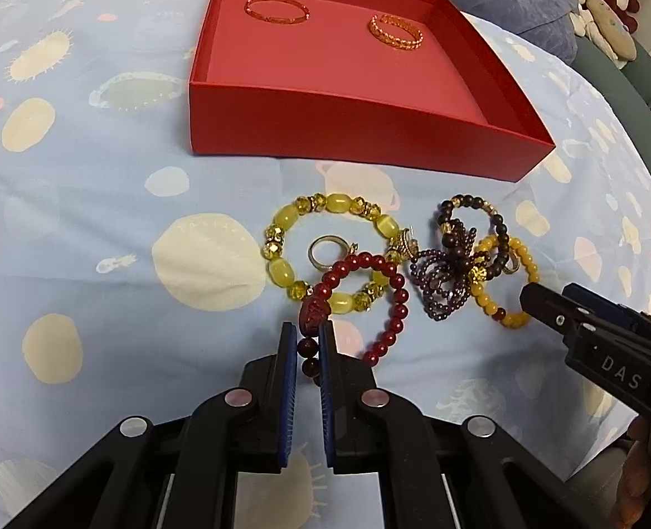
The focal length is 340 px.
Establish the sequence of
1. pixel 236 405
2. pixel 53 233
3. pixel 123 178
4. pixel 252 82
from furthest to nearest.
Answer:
pixel 252 82, pixel 123 178, pixel 53 233, pixel 236 405

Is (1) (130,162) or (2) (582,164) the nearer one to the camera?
(1) (130,162)

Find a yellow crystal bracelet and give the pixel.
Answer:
(334, 203)

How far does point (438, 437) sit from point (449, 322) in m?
0.113

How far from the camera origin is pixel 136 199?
154mm

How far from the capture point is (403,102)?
23.9 centimetres

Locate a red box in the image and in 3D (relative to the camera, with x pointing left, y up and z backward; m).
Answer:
(362, 131), at (-0.020, 0.071, -0.173)

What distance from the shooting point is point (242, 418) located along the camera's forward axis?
0.242 feet

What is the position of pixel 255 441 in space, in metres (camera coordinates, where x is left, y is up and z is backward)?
(0.015, -0.040, -0.070)

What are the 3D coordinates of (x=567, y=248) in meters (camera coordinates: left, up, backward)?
(-0.202, 0.009, -0.234)

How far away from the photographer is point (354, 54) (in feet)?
0.825

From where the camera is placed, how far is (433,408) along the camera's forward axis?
15.5 cm

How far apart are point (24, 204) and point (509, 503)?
229 mm

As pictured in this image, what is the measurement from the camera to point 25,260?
124 mm

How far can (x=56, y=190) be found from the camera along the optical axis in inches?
5.55

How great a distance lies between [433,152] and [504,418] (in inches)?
6.47

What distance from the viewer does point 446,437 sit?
2.82 inches

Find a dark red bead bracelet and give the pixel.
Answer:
[401,297]

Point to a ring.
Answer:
(325, 250)

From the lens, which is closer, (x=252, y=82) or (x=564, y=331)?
(x=564, y=331)

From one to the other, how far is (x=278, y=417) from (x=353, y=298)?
9.4 centimetres
